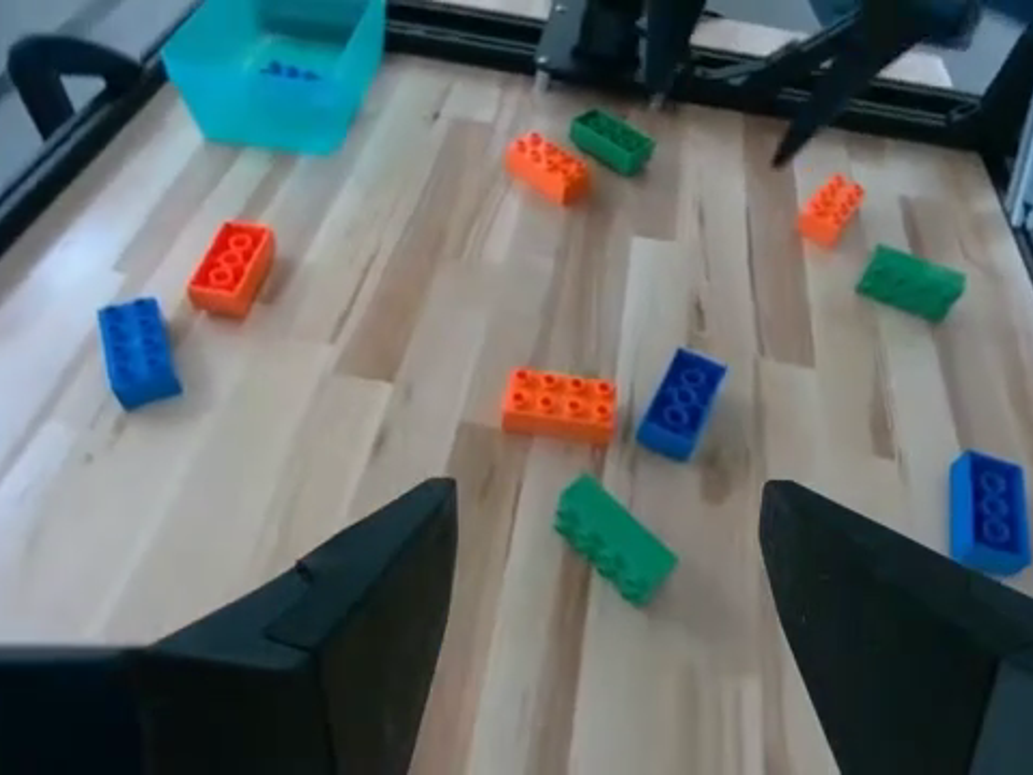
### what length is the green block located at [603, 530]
6.4 centimeters

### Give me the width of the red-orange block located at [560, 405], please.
3.5 centimeters

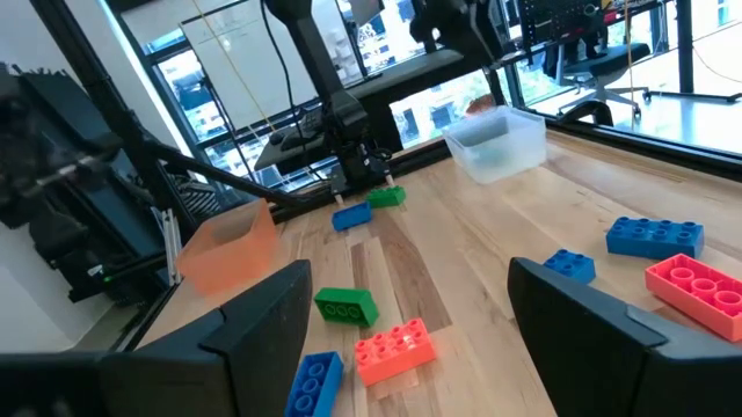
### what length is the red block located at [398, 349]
6.4 centimeters

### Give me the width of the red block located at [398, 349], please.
3.4 centimeters

